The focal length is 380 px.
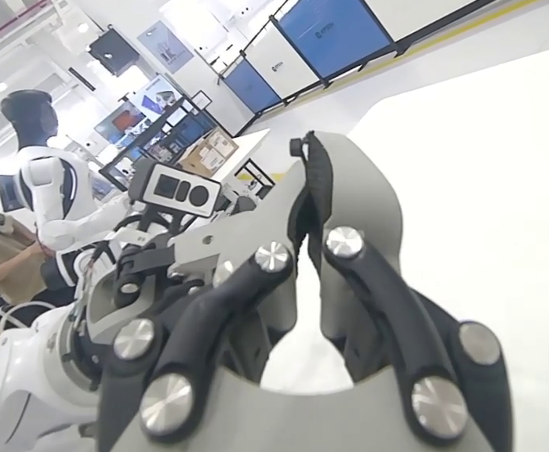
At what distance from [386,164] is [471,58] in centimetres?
188.4

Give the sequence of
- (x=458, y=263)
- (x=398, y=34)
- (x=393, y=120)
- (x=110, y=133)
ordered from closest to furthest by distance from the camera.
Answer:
(x=458, y=263)
(x=393, y=120)
(x=398, y=34)
(x=110, y=133)

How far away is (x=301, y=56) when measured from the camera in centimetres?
375.0

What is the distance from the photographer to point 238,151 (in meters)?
1.739

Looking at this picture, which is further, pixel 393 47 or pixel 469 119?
pixel 393 47

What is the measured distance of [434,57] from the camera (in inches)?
87.34

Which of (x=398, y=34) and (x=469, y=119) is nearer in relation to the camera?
(x=469, y=119)

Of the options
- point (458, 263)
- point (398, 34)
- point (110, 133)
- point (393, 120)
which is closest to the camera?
point (458, 263)

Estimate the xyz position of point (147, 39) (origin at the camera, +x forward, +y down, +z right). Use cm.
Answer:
(455.7, -250.6, -166.8)

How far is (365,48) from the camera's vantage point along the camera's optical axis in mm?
3081

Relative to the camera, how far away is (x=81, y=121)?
17.378 ft

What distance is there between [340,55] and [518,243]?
3.585 m

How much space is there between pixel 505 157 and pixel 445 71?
2029 mm

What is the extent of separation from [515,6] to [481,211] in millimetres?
2367

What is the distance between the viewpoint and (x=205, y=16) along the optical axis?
5.341 meters

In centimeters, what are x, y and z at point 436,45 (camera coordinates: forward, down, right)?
(231.1, -133.2, 121.7)

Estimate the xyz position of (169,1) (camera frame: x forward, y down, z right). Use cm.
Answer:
(540.0, -366.7, -167.1)

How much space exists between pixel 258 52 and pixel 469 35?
2.749 m

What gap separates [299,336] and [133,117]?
4.819m

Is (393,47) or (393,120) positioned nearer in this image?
(393,120)

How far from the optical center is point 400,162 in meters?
0.497

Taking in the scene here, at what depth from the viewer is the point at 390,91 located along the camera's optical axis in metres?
2.394

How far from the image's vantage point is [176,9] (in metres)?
5.268
